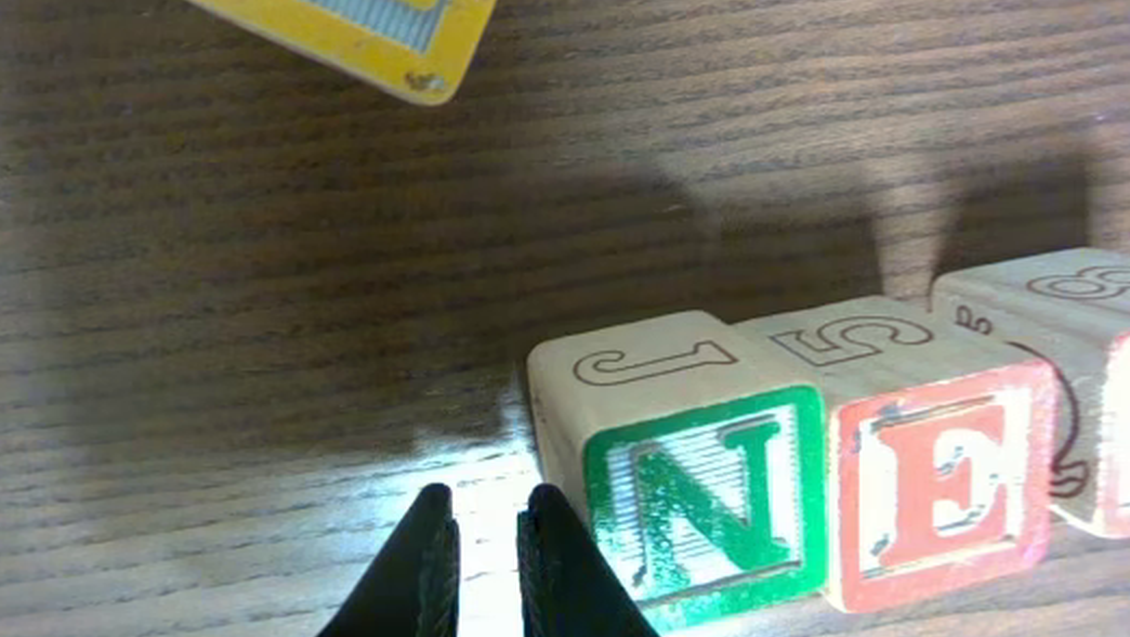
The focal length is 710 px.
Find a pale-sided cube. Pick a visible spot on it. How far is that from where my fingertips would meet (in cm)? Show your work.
Where the fingertips would meet: pixel (476, 526), depth ≈ 9.5 cm
Pale-sided cube: pixel (938, 395), depth ≈ 8.4 cm
Forward = object depth - fingertip depth = 8.4 - 9.5 = -1.1 cm
Right of the fingertips ≈ 5.6 cm
Down from the fingertips ≈ -1.9 cm
Straight-line distance = √(forward² + right² + down²) = √((-1.1)² + 5.6² + (-1.9)²) = 6.0 cm
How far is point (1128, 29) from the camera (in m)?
0.11
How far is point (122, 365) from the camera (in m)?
0.10
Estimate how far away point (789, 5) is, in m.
0.10
